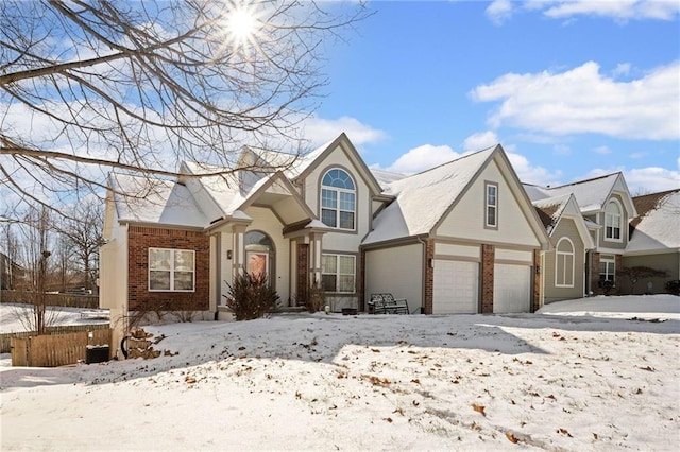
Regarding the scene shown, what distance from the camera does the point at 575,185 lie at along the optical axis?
96.2ft

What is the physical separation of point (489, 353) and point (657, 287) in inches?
872

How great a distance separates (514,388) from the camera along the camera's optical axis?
6.32 m

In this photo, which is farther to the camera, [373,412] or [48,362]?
[48,362]

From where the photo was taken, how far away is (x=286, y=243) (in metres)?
17.9

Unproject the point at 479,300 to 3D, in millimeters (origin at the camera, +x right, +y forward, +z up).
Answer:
(5231, 18500, -2805)

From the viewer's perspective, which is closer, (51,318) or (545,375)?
(545,375)

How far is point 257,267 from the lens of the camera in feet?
57.1

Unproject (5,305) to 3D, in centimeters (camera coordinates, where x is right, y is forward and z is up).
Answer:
(-2318, 3428, -549)

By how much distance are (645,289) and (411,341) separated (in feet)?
72.8

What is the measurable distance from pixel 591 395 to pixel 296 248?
1247cm

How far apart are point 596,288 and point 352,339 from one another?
20250 mm

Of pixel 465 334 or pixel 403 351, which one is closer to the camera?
pixel 403 351

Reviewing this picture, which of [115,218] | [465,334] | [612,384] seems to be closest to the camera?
[612,384]

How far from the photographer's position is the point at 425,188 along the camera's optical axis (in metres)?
20.1

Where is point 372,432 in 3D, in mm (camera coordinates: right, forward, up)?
(318, 4848, -2028)

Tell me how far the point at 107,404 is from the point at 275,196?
10590 millimetres

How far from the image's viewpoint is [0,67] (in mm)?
6129

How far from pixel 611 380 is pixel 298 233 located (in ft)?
37.8

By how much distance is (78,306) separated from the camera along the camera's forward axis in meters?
33.8

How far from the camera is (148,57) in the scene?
551 centimetres

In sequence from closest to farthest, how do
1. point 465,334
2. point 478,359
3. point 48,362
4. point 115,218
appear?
point 478,359 → point 465,334 → point 48,362 → point 115,218

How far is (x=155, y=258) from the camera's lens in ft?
50.2
